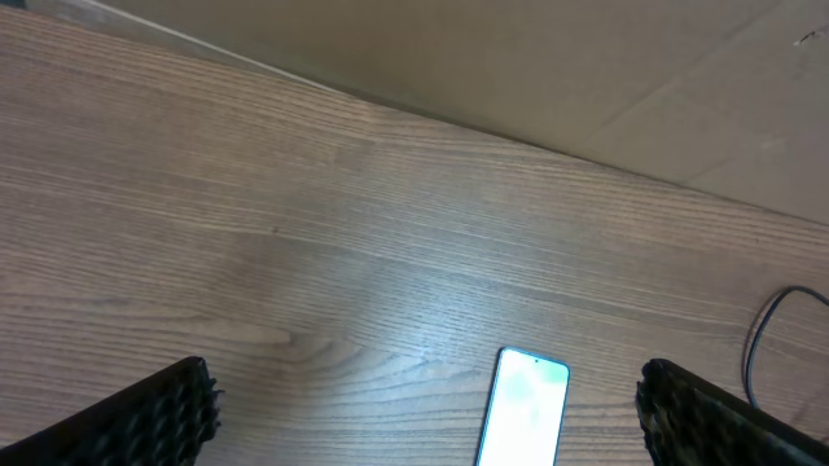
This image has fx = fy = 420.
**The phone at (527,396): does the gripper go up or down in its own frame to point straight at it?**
Down

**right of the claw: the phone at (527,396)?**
Yes

